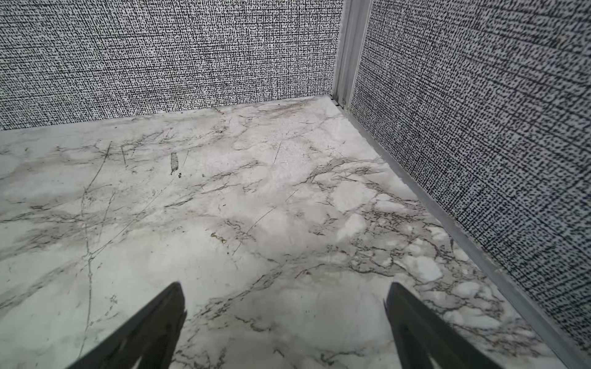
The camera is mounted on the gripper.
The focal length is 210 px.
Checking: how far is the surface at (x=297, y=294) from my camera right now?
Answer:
178 millimeters.
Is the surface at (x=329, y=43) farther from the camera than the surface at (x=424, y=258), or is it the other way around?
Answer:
The surface at (x=329, y=43).
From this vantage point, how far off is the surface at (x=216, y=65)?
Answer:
369 millimeters.
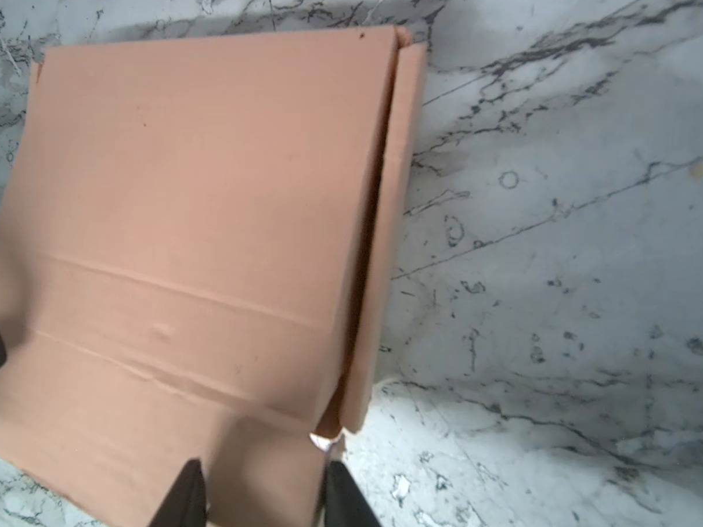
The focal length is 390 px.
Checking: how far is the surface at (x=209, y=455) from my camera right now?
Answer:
95 millimeters.
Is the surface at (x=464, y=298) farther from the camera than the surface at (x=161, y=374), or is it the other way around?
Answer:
The surface at (x=464, y=298).
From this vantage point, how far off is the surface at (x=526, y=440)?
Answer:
147 millimeters.
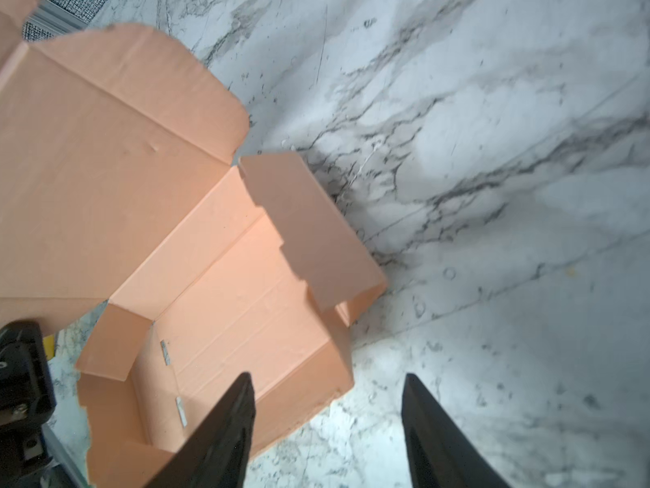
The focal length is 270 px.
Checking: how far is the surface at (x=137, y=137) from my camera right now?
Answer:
136 millimeters.
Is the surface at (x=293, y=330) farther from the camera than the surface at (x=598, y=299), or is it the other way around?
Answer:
The surface at (x=293, y=330).
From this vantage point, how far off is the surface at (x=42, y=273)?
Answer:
167 millimeters.
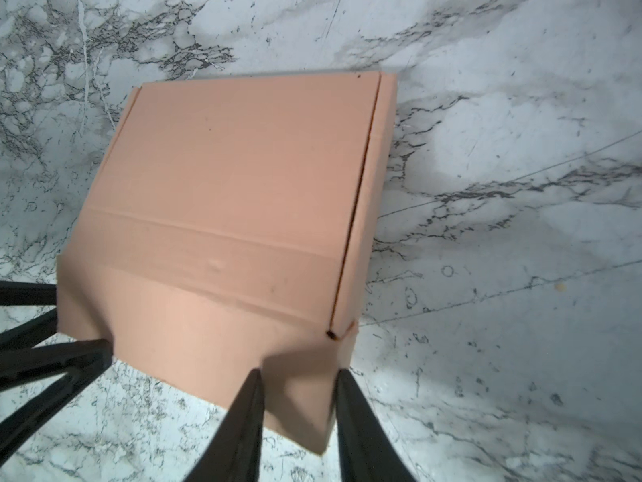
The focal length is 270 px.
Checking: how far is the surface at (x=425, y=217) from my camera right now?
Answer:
152 millimeters.
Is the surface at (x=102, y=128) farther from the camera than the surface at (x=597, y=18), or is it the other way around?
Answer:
The surface at (x=102, y=128).
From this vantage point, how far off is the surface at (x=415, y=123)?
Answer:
158 millimeters.
